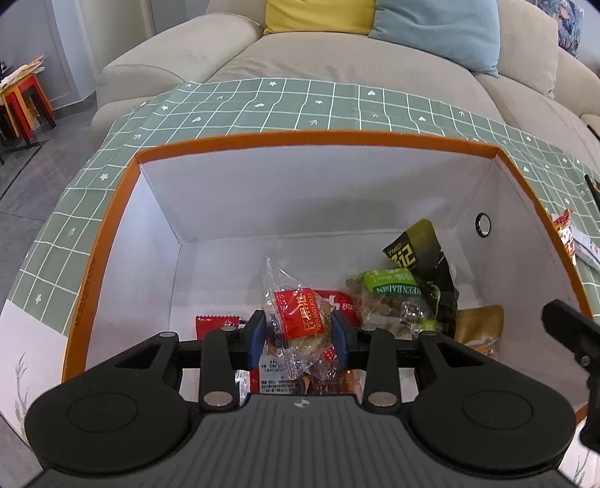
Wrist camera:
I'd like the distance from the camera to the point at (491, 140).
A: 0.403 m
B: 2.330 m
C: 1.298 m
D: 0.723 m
A
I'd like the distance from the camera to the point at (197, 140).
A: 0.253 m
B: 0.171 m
B
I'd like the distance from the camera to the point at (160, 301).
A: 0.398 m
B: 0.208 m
B
